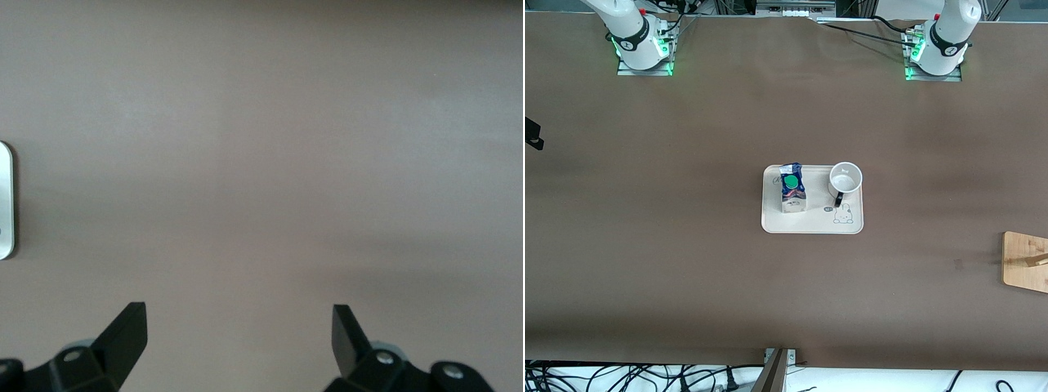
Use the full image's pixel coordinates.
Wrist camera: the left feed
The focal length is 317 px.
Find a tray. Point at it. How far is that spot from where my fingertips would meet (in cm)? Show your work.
Where the fingertips would meet: pixel (243, 312), depth: about 16.4 cm
Tray: pixel (5, 200), depth: about 56.4 cm
Forward = object depth - fingertip depth = 56.4 - 16.4 = 40.0 cm
Right of the fingertips: about -45.4 cm
Down from the fingertips: about -5.4 cm
Straight-line distance = sqrt(forward^2 + right^2 + down^2) = sqrt(40.0^2 + (-45.4)^2 + (-5.4)^2) = 60.7 cm
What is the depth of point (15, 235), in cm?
57.6
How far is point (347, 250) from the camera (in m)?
0.574
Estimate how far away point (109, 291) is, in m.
0.590
